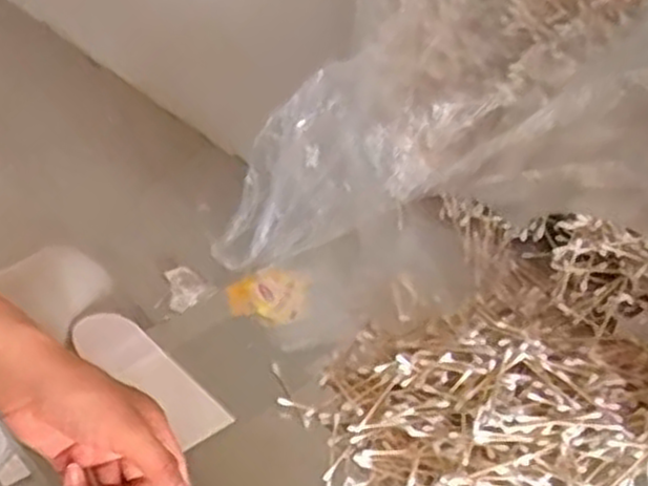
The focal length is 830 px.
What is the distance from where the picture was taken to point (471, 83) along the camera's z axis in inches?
31.40

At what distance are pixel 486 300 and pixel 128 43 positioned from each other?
56.29 inches

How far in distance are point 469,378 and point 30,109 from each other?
1693 millimetres

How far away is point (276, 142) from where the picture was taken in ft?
2.690

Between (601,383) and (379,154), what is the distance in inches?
10.22

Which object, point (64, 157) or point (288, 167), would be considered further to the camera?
point (64, 157)

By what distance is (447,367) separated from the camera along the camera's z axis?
65.0cm

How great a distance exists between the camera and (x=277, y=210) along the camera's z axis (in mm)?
796

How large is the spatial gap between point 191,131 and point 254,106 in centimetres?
25.9

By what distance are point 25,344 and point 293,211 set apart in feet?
1.220

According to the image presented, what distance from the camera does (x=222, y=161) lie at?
67.47 inches

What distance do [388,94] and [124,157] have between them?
3.704ft

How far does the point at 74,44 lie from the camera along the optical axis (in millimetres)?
2143

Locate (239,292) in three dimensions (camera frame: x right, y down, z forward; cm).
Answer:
(-7.9, 4.7, 77.5)

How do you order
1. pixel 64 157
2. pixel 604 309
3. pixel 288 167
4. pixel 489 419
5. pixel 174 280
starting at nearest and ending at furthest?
pixel 489 419
pixel 604 309
pixel 288 167
pixel 174 280
pixel 64 157

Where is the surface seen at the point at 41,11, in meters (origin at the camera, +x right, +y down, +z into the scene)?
(-0.756, -0.618, 2.226)

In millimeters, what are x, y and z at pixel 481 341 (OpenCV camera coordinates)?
(124, 79, 664)

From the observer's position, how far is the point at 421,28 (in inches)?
32.01

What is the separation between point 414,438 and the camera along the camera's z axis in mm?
608

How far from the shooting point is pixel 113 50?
6.594ft

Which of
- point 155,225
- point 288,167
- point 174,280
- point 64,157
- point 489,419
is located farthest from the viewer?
point 64,157

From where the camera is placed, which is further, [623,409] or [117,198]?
[117,198]

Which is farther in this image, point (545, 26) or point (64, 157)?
point (64, 157)
